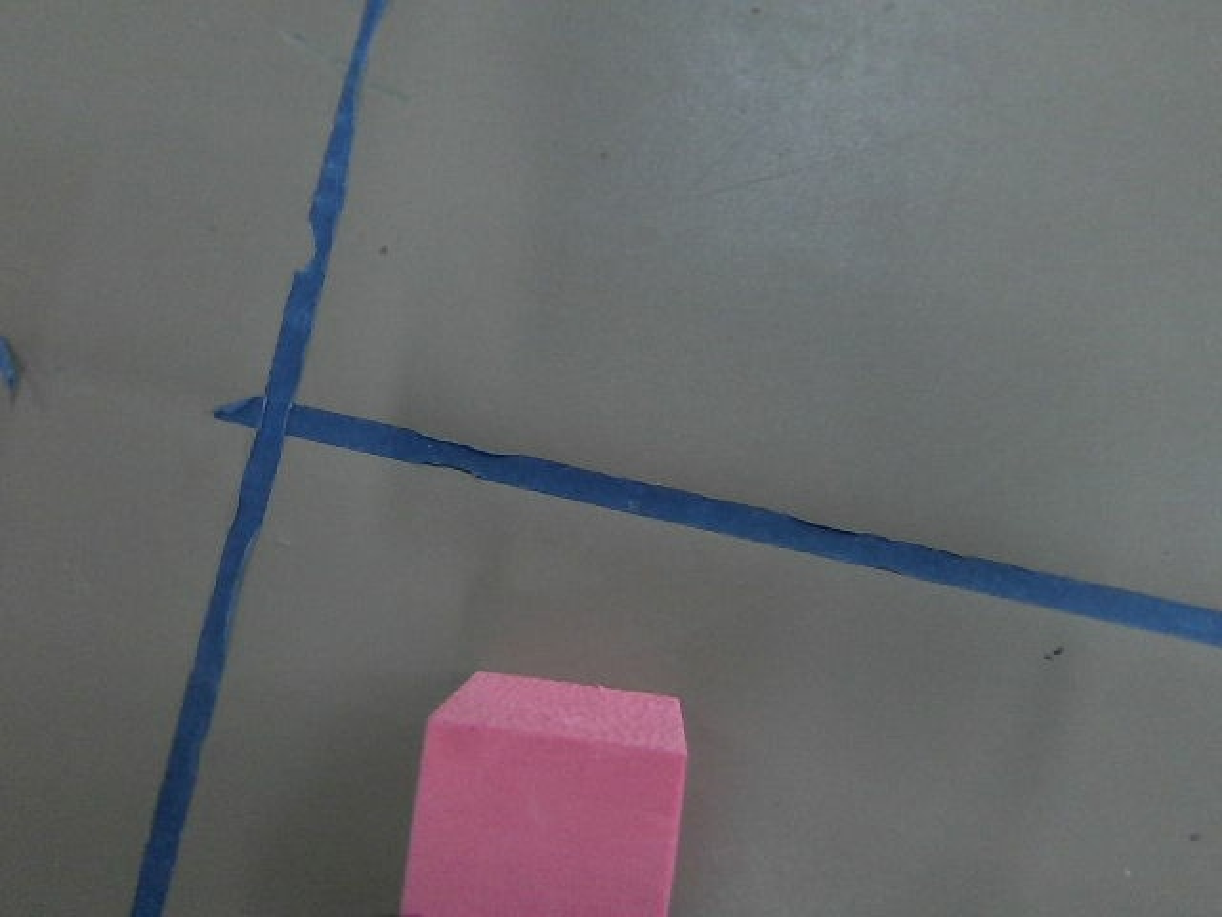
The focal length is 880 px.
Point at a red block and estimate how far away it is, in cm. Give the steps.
Position in the image: (550, 793)
Edges: (416, 789), (680, 821)
Size in pixels = sqrt((680 - 416)^2 + (821 - 789)^2) = 266 px
True size ≈ 5.9 cm
Depth = focal length * true size / size in pixels = 880 * 5.9 / 266 = 19.5 cm
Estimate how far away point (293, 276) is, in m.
0.274
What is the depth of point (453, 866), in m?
0.195
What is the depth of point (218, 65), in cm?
28.0
